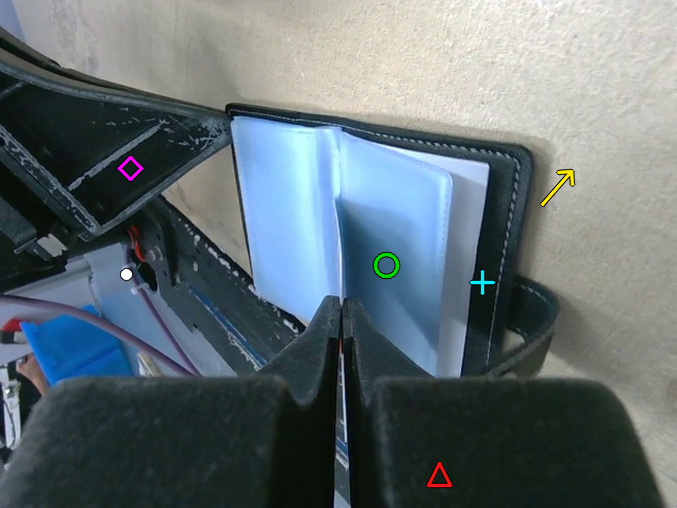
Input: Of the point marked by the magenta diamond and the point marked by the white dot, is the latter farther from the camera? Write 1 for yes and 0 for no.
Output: 1
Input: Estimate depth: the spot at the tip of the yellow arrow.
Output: I'd estimate 11.0 centimeters.
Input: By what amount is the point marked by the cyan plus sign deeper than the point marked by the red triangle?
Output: About 10.7 centimeters further away.
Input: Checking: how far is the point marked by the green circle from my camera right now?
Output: It's 16.4 centimeters away.
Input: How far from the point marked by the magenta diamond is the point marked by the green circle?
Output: They're about 12.6 centimeters apart.
